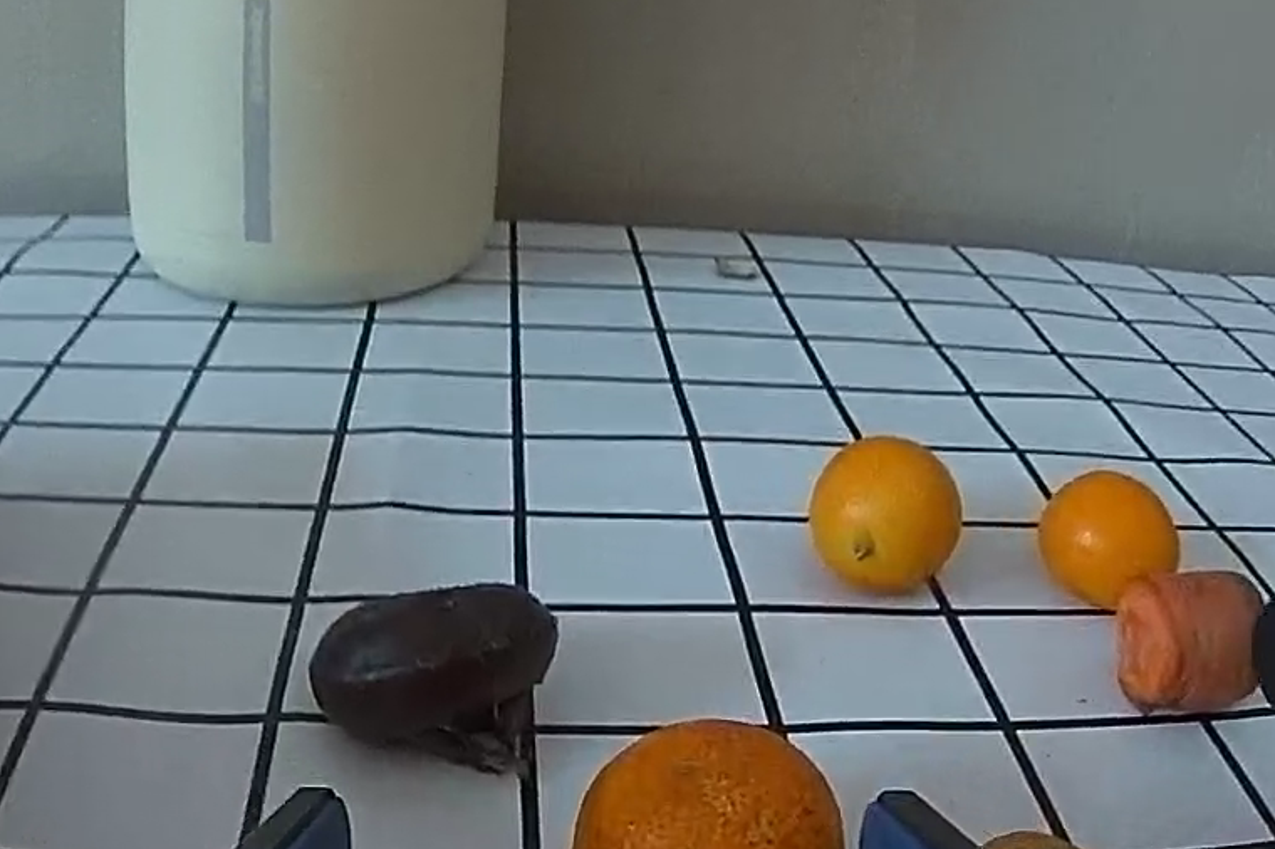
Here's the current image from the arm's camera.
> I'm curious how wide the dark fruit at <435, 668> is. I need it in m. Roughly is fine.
0.04 meters
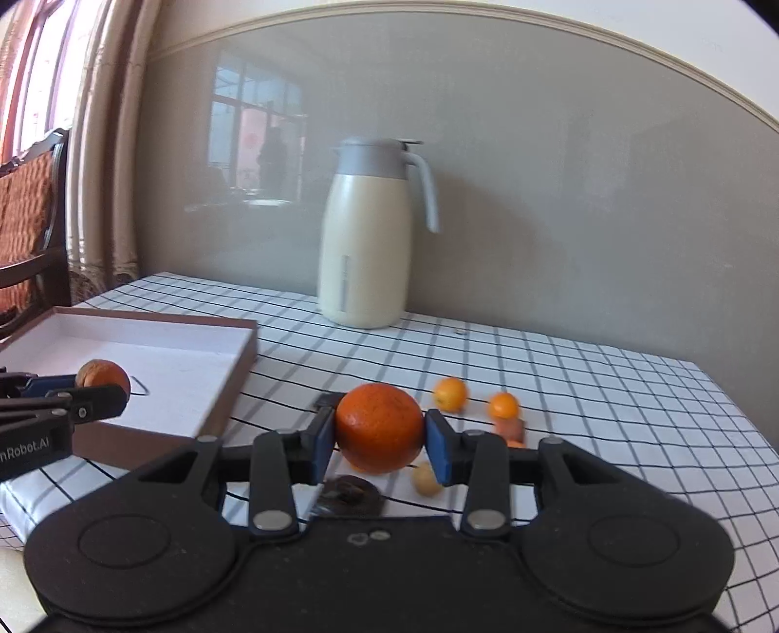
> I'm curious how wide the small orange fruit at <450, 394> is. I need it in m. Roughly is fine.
0.03 meters
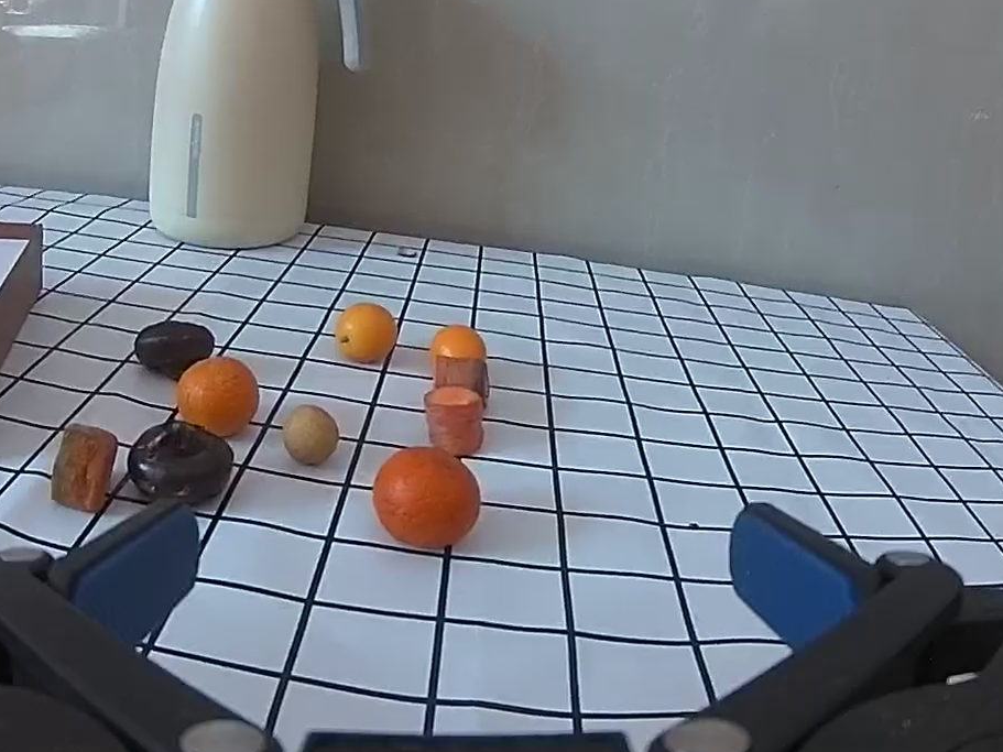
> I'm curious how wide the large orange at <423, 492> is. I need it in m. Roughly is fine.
0.04 meters
